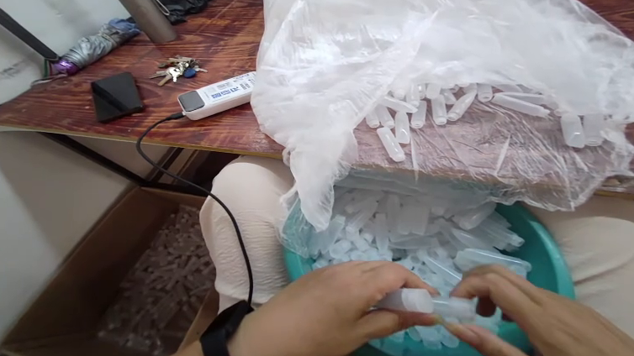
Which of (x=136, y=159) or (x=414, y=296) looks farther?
(x=136, y=159)

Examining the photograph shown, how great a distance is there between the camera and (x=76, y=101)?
1.495 feet

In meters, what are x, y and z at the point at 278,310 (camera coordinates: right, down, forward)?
(-0.031, 0.130, 0.239)

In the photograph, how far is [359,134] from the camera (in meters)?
0.36

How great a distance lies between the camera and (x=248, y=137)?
37.5 centimetres

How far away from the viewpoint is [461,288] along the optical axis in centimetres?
25.8

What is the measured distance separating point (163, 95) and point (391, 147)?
16.51 inches

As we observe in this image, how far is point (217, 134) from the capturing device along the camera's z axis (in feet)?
1.26

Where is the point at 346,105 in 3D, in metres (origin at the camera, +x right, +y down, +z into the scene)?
(0.029, -0.094, 0.247)

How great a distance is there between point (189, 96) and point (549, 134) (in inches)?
20.14

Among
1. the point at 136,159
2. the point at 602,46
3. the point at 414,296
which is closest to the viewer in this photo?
the point at 414,296

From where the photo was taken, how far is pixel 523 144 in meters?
0.33

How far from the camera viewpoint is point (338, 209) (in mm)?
411

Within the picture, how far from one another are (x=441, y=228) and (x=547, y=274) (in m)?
0.11

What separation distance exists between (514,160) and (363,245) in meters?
0.24

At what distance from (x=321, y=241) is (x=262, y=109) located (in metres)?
0.25

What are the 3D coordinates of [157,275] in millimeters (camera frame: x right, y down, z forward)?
(-523, 406, 964)

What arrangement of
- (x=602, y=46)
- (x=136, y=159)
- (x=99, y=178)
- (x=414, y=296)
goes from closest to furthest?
(x=414, y=296), (x=602, y=46), (x=99, y=178), (x=136, y=159)

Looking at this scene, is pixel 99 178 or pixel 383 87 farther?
pixel 99 178

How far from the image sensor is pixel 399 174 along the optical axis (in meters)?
0.33

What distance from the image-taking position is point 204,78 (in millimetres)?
463

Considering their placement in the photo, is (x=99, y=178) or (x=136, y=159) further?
(x=136, y=159)

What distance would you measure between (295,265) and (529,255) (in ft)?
0.89
